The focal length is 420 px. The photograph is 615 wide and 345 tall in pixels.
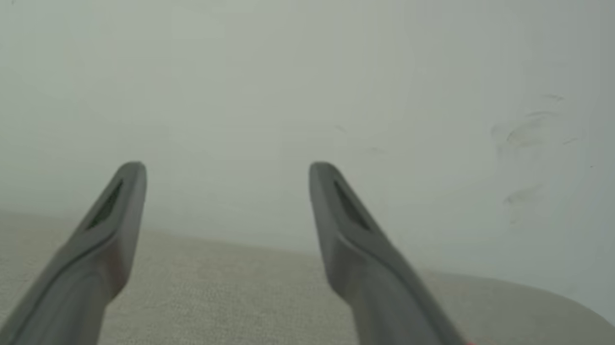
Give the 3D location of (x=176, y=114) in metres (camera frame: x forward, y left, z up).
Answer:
(0.592, 0.195, 0.088)

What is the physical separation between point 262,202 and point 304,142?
0.12 m

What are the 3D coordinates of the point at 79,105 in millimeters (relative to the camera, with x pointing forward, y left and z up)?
(582, 352, 104)

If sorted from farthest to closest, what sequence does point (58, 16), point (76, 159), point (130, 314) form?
point (76, 159) → point (58, 16) → point (130, 314)

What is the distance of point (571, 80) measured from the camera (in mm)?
589

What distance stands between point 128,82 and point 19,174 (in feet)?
0.88

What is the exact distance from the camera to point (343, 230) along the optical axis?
0.288ft

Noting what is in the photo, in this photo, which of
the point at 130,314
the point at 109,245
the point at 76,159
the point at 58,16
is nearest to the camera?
the point at 109,245

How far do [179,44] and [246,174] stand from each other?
21.8 cm

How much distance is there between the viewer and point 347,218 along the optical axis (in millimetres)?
92

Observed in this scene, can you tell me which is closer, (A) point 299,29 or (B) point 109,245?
(B) point 109,245

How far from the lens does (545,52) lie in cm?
57.6

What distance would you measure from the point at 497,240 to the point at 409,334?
66.0 centimetres

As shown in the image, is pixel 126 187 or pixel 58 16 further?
pixel 58 16

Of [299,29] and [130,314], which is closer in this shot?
[130,314]

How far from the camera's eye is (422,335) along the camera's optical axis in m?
0.07

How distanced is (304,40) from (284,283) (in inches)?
12.93

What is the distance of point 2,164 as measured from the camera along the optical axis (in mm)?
614

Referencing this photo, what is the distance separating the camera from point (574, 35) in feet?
1.87

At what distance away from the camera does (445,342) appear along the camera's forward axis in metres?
0.07

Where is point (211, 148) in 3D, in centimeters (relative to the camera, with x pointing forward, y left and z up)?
(61.4, 14.6, 3.7)

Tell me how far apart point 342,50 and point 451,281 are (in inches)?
12.30

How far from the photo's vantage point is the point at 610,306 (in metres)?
0.71
